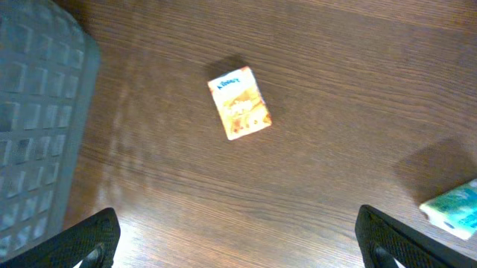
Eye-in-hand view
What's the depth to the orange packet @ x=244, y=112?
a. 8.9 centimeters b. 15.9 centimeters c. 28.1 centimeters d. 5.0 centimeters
c
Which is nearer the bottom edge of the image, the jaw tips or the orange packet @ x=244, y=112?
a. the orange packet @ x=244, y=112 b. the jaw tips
b
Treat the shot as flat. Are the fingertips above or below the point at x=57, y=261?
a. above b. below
a
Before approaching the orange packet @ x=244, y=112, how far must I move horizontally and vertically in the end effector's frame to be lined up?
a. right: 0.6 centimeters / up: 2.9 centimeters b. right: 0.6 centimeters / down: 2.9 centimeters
b
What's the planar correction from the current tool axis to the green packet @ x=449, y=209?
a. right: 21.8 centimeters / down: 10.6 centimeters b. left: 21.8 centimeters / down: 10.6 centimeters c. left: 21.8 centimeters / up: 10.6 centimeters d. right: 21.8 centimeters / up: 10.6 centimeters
a
